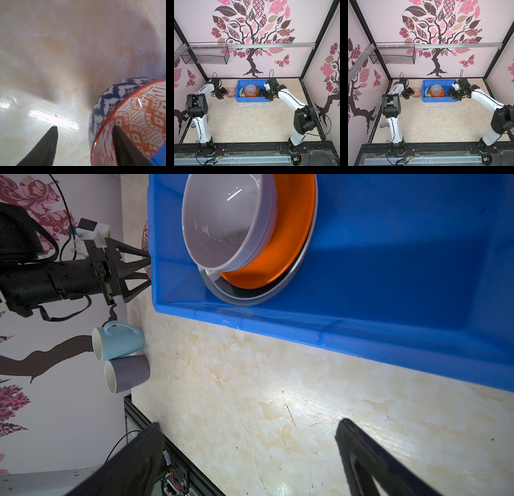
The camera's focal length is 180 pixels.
What lateral offset separates the lavender bowl at pixel (x=222, y=221) from the gripper's fingertips, in millimeters? A rough figure will do.
31 mm to the left.
What would it take, sideways and vertically, for the arm to point at the bin at pixel (x=389, y=257), in millimeters? A rough figure will do.
139 mm to the right and 65 mm up.
Which way should I jog the tool to line it up with the orange plate at pixel (x=289, y=238), left or right?
Right.
